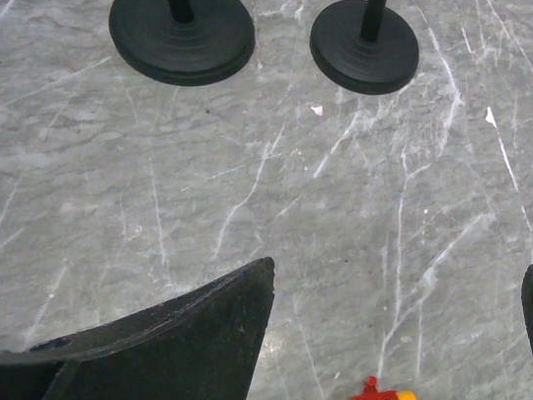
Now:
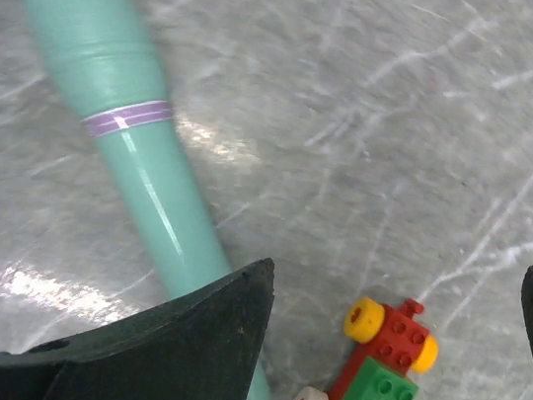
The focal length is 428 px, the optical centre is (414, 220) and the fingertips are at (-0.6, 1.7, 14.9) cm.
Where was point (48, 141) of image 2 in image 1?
out of view
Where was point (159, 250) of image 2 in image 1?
out of view
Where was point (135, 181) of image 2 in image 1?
out of view
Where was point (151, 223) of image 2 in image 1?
out of view
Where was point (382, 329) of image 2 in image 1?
out of view
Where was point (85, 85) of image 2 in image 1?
out of view
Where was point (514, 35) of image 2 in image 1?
[302, 131]
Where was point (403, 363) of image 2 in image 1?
out of view
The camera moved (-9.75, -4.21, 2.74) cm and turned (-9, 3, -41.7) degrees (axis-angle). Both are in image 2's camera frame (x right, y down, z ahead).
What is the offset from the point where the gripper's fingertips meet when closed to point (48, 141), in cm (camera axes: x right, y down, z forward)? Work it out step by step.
Match in image 1: out of view, so can't triangulate
Depth: about 20.7 cm
Right of the camera: about -18.0 cm
Down from the camera: about -3.8 cm
From the fingertips = (right, down, depth) - fingertips = (-18.0, -3.8, 20.7) - (-0.6, 1.7, 14.9) = (-17.4, -5.5, 5.8) cm
Is that point where the fingertips would close? no
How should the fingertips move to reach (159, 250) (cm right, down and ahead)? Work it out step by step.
Match in image 1: out of view, so can't triangulate
Depth: about 20.7 cm
Right of the camera: about -12.5 cm
Down from the camera: about 1.5 cm
From the fingertips = (right, down, depth) - fingertips = (-12.5, 1.5, 20.7) - (-0.6, 1.7, 14.9) = (-11.9, -0.2, 5.8) cm
Is that point where the fingertips would close? no
